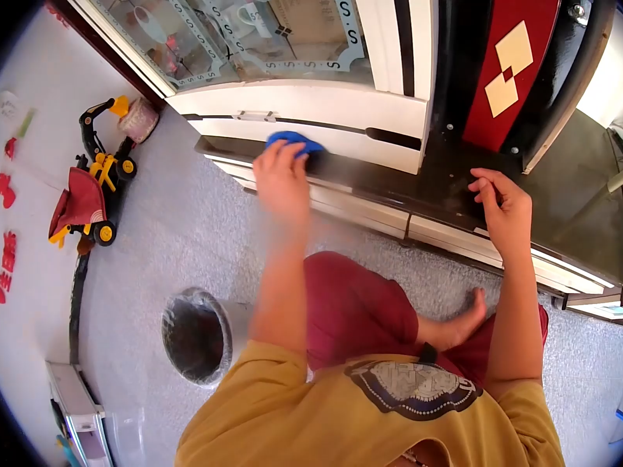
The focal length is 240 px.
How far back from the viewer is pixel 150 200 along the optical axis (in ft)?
3.799

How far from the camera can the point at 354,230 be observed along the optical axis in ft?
2.395

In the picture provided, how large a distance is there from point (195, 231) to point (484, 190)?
1.018m

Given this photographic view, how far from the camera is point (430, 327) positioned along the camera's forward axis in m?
0.551

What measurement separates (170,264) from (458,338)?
1130mm

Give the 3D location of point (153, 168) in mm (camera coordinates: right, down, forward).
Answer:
(-1023, -404, 1249)

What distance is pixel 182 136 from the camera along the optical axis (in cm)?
123.4

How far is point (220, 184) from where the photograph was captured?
3.241 ft

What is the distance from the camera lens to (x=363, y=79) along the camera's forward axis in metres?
0.218

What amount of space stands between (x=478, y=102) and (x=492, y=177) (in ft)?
0.358

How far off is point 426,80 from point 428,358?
474 millimetres

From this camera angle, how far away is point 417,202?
383 mm

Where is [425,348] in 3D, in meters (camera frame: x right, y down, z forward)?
(0.245, 0.254, 0.439)

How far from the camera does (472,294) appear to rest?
573 millimetres

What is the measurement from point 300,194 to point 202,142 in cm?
39.8

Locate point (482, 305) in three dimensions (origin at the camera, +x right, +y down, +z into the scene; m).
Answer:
(0.458, 0.200, 0.506)

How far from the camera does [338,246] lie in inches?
29.23
